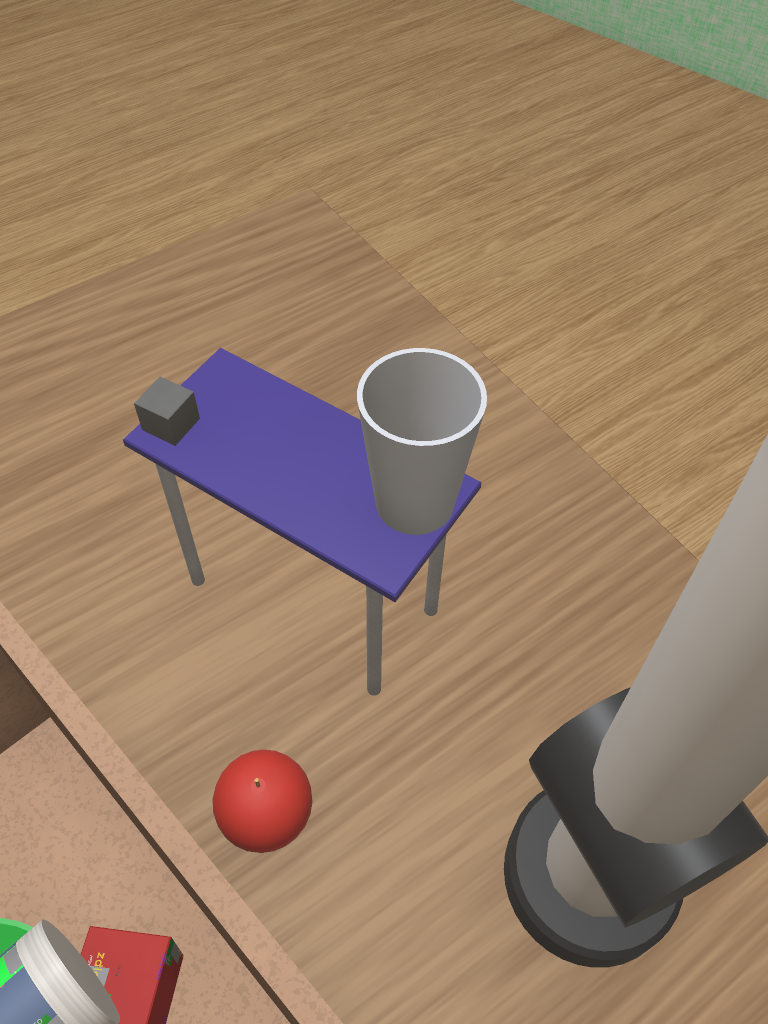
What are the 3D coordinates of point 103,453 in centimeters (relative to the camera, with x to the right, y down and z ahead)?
(-24.1, -5.0, 80.6)

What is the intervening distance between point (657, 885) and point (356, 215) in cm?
206.7

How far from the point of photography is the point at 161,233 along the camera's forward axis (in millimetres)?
2239

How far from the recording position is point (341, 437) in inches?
23.58

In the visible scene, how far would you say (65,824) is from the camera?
0.623 meters

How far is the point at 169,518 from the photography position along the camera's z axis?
0.768m

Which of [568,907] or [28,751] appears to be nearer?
[568,907]

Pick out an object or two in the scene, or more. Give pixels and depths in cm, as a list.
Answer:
- cube [167,410]: 57.6 cm

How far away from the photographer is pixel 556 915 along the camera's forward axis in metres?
0.564

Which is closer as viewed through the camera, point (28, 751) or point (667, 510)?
point (28, 751)

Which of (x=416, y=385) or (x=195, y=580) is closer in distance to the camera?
(x=416, y=385)

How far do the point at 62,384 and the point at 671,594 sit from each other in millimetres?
560

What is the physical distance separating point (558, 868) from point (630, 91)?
253.9cm

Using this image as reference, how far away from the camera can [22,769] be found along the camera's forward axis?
0.644 meters

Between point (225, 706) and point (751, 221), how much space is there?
2.085 metres

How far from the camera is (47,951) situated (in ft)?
1.520

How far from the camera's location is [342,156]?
95.28 inches

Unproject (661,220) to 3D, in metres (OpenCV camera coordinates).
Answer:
(0.677, -0.712, 2.287)
